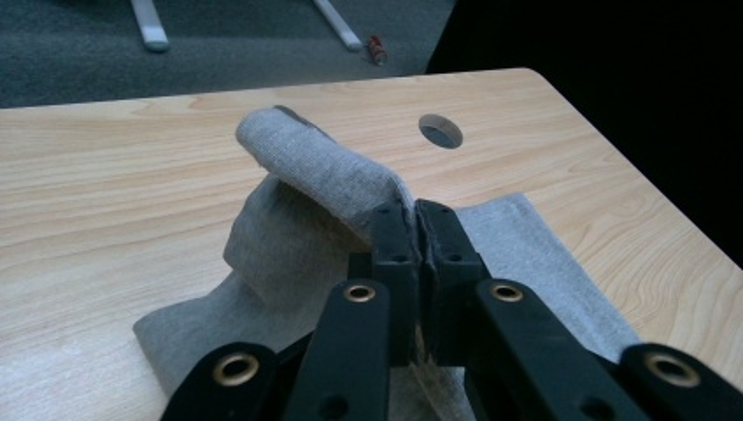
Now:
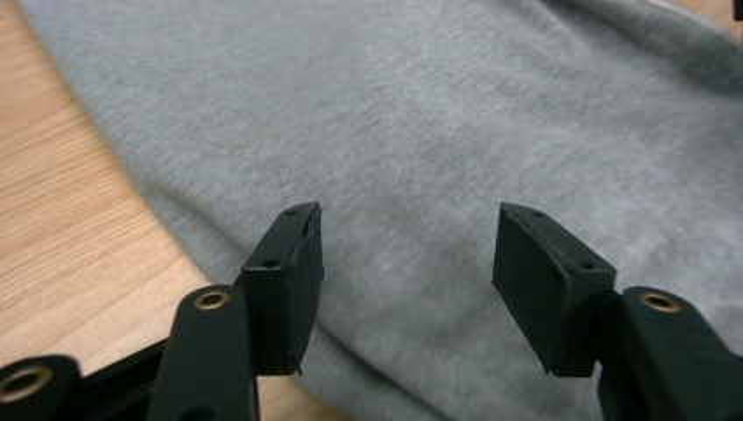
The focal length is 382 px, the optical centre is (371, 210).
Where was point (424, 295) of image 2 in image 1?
out of view
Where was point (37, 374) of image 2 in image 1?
on the gripper
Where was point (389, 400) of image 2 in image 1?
out of view
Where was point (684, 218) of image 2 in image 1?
out of view
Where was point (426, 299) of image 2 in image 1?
out of view
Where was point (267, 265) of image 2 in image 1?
on the gripper
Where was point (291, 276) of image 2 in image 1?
on the gripper
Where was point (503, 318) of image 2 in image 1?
out of view
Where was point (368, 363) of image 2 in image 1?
out of view
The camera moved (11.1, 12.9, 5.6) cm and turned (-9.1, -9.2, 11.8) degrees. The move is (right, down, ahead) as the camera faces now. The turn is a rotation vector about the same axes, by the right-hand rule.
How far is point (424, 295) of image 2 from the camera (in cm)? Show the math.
Same point in image 1: out of view, so can't triangulate
Estimated depth ≈ 9.8 cm
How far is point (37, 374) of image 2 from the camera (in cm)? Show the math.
Same point in image 1: it moves with the camera, so can't triangulate
Estimated depth ≈ 5.4 cm
